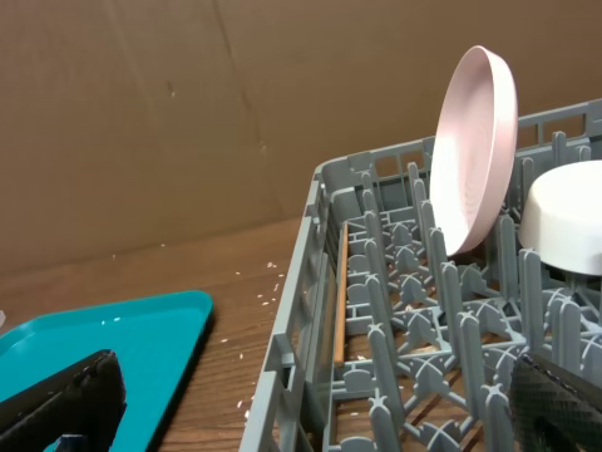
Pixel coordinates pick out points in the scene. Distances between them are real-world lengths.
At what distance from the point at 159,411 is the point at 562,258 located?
0.344 m

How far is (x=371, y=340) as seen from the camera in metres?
0.232

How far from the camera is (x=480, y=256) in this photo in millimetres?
375

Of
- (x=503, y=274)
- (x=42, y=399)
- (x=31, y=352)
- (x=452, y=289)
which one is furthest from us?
(x=31, y=352)

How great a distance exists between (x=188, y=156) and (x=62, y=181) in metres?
0.226

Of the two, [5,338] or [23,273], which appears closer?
[5,338]

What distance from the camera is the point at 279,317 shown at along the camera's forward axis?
10.26 inches

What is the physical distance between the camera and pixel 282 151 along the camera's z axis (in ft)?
1.976

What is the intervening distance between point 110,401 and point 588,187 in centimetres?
34.9

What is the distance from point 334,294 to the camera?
39.8 cm

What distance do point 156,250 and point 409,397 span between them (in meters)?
0.521

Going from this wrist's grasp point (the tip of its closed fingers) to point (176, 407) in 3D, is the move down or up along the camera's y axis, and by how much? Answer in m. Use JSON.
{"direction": "down", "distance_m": 0.122}

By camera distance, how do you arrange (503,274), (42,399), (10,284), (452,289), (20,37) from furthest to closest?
(10,284) > (20,37) > (503,274) > (452,289) > (42,399)

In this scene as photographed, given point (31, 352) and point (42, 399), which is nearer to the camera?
point (42, 399)

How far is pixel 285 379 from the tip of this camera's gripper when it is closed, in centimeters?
15.7

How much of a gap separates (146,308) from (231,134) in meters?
0.268

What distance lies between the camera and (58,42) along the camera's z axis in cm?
57.3

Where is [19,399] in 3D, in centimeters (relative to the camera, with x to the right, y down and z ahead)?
(-4.8, 3.0, 7.0)

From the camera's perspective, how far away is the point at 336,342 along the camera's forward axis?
0.335 meters

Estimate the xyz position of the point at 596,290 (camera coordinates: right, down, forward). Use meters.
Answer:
(0.232, 0.051, 0.309)

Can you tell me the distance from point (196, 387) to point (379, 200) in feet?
0.999

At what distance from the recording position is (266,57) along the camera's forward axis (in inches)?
21.56

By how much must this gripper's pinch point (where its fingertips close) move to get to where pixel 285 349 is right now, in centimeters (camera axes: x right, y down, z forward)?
(-1.2, 4.0, 15.1)

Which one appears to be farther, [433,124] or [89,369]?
[433,124]

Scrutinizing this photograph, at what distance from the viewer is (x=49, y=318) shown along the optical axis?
53.9cm

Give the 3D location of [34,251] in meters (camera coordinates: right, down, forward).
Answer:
(-0.481, 0.046, 0.748)

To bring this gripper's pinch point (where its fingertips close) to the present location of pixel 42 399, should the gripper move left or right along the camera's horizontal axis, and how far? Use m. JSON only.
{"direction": "left", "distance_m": 0.048}
